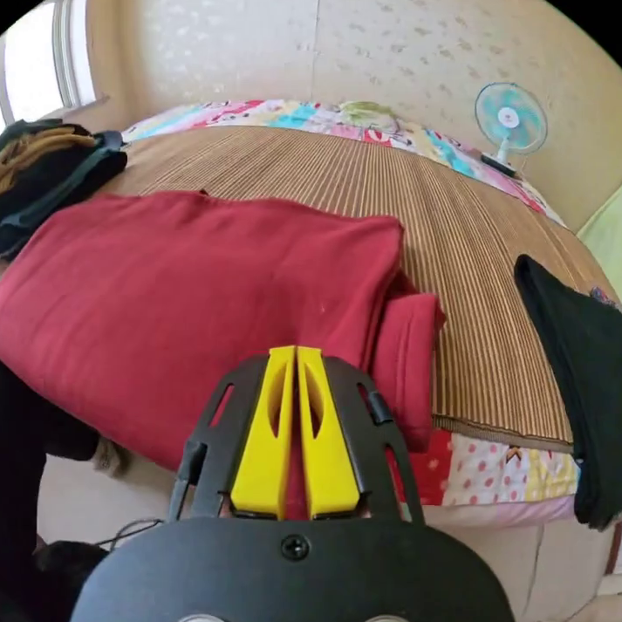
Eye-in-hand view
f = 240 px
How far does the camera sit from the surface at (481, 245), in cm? 41.0
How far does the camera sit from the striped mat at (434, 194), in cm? 52.7
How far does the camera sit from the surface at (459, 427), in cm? 18.6
